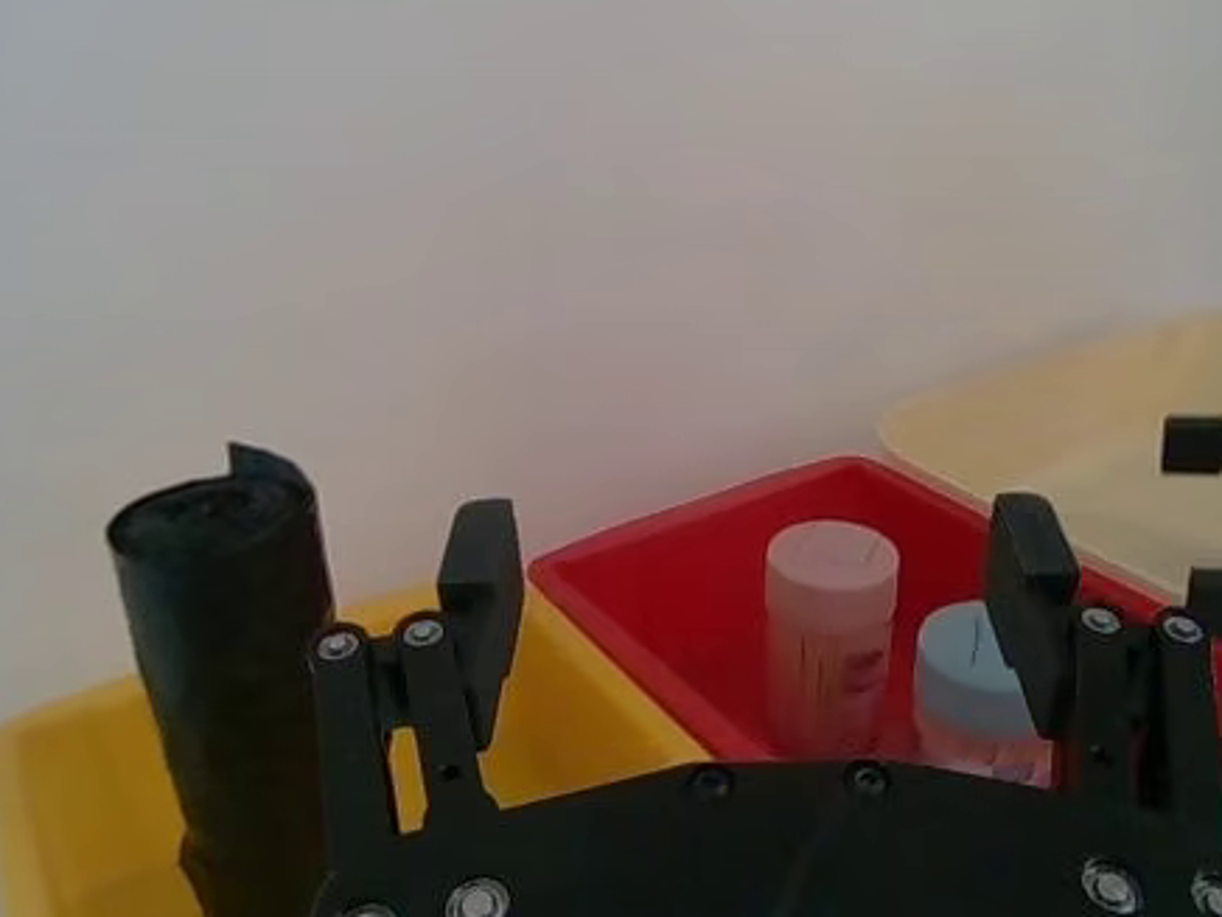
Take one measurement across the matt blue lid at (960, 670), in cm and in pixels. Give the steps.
Physical span ~ 4.5 cm
Endpoints: (940, 608), (983, 736)
Span in the image = sqrt((983 - 940)**2 + (736 - 608)**2) = 135 px
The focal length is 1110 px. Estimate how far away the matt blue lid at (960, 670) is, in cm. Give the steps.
Distance from the camera = focal length * physical span / span in the image = 1110 * 4.5 / 135 = 37.0 cm
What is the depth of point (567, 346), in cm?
50.9
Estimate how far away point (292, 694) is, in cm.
27.6
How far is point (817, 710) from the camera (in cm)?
41.7
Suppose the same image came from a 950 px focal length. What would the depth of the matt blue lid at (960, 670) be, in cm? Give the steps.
Distance from the camera = focal length * physical span / span in the image = 950 * 4.5 / 135 = 31.7 cm
